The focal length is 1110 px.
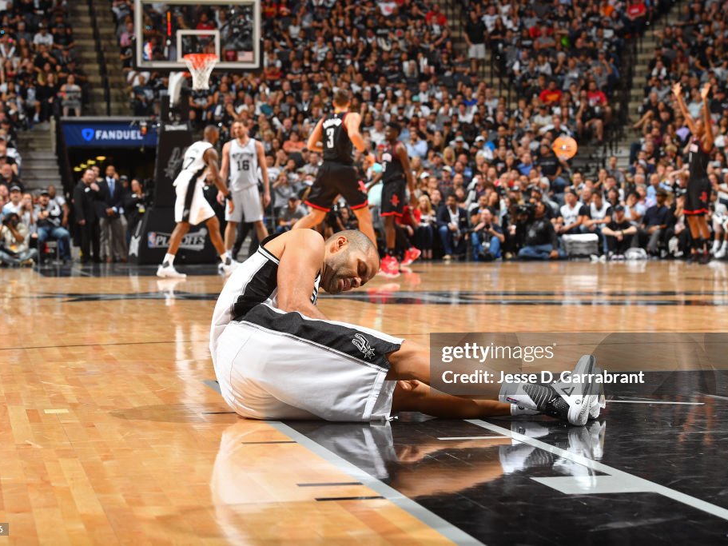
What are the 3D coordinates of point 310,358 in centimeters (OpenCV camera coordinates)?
(-20, 31, 406)

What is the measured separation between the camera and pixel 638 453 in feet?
12.1

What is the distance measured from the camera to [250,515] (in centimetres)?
290

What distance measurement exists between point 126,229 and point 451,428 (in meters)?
17.0

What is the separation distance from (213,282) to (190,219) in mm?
1536

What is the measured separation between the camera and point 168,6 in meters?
18.0

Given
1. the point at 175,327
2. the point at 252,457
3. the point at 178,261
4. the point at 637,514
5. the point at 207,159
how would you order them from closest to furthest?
the point at 637,514 → the point at 252,457 → the point at 175,327 → the point at 207,159 → the point at 178,261

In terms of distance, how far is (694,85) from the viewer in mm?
24405

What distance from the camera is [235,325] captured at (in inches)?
169

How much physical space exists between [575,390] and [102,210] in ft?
55.3

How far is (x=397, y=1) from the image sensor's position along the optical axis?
92.6 ft

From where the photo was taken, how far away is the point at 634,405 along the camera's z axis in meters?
4.67

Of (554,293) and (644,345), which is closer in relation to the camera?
(644,345)

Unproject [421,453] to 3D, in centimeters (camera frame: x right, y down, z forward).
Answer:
(19, 60, 371)

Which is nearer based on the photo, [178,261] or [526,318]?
[526,318]

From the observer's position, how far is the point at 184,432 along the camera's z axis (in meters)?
4.16

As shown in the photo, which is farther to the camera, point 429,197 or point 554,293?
point 429,197

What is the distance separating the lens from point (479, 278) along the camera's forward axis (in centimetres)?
1402

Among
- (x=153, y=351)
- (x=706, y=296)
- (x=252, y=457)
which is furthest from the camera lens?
(x=706, y=296)

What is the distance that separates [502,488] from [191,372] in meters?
2.89

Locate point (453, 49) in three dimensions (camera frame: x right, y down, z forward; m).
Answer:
(2.26, -5.63, 28.11)

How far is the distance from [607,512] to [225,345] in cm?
188

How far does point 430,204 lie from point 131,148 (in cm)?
854
